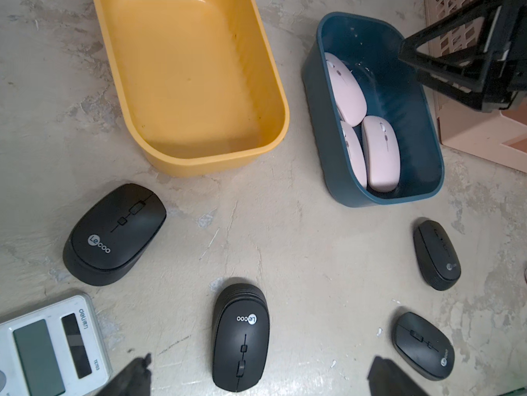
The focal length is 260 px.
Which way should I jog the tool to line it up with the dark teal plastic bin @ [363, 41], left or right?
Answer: Right
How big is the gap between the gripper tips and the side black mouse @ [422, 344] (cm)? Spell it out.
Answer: Thirty-three centimetres
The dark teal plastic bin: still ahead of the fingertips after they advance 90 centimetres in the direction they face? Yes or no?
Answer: No
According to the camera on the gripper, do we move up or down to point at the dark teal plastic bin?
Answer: Up
